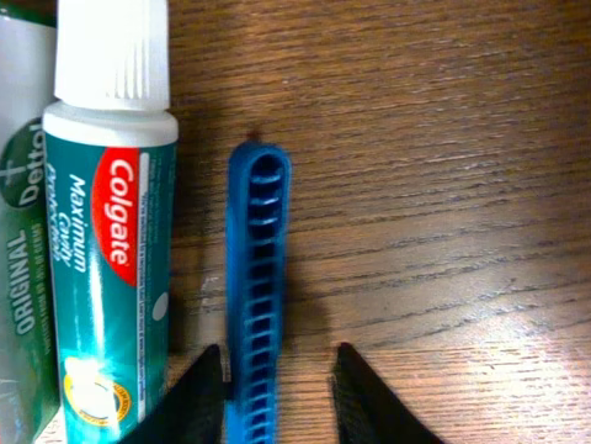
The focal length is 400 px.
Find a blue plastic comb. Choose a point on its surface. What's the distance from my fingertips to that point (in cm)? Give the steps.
Where the fingertips would meet: at (278, 364), depth ≈ 9.5 cm
Blue plastic comb: at (261, 168), depth ≈ 8.0 cm
Forward = object depth - fingertip depth = 8.0 - 9.5 = -1.5 cm
Right of the fingertips ≈ -0.3 cm
Down from the fingertips ≈ -4.5 cm
Distance = √(forward² + right² + down²) = √((-1.5)² + (-0.3)² + (-4.5)²) = 4.8 cm
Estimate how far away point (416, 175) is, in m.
0.087
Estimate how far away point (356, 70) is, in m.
0.080
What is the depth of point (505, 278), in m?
0.095
